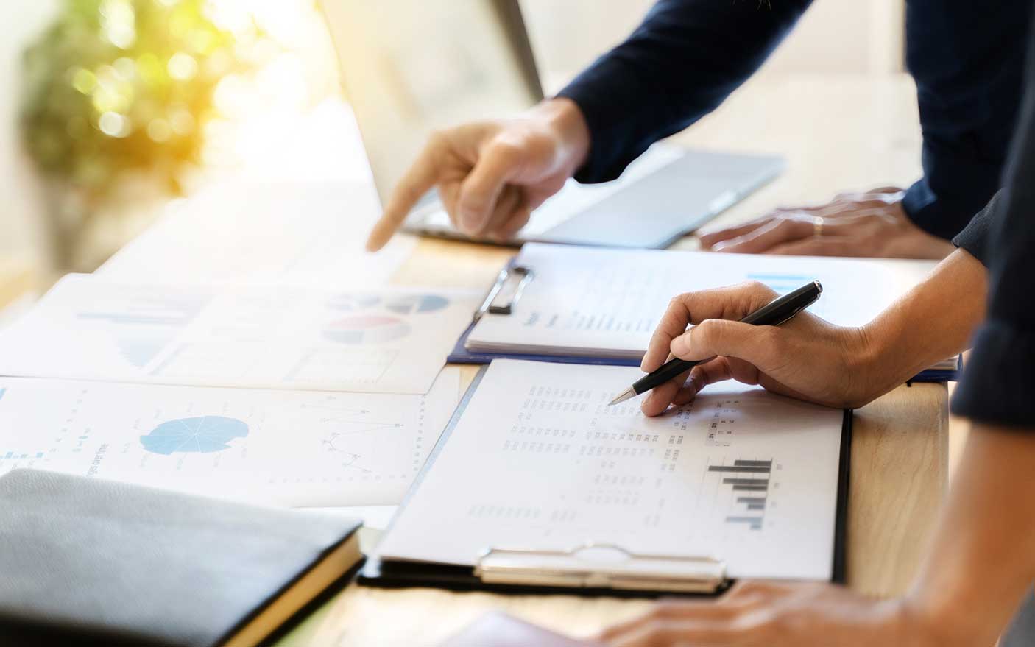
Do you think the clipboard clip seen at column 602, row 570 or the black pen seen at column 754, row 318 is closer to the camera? The clipboard clip.
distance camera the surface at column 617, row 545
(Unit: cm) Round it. 80 centimeters.
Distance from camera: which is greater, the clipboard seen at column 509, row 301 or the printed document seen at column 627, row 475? The clipboard.
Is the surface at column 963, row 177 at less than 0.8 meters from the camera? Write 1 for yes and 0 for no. 0
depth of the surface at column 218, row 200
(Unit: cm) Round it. 140 centimeters.
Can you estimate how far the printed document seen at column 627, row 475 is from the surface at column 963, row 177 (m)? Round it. 0.45 meters.
